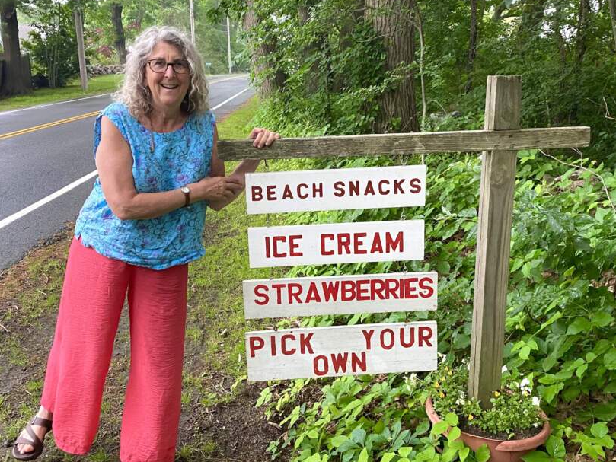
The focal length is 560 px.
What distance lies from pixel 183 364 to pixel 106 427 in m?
0.67

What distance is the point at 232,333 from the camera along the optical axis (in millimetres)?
3898

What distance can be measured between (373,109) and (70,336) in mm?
4080

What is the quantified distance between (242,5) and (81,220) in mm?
8011

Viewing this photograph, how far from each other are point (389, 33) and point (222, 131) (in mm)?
6791

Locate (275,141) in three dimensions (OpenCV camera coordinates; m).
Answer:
(-0.14, -0.37, 2.33)

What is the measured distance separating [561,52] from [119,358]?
6.18 metres

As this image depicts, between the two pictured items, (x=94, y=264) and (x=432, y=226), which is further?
(x=432, y=226)

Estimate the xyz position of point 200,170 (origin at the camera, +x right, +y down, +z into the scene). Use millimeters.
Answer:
(-452, -254, 2361)

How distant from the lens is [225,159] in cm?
245

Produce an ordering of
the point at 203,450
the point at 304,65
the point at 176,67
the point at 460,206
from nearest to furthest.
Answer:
the point at 176,67, the point at 203,450, the point at 460,206, the point at 304,65

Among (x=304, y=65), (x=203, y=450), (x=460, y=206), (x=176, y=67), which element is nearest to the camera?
(x=176, y=67)

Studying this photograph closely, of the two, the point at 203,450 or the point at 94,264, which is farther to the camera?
the point at 203,450

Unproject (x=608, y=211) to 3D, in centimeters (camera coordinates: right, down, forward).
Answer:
(155, -10, 285)

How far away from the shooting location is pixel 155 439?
258 cm

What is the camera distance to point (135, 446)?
2.59 meters

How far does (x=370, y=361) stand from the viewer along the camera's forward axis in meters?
2.52

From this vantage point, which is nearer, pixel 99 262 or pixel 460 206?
pixel 99 262

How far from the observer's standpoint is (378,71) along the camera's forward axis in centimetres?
570

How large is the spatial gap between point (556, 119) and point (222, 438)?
5.55 metres

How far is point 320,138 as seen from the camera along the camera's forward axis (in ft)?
7.60

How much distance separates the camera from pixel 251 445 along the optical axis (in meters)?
2.88

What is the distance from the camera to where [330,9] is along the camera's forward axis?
5.82 meters
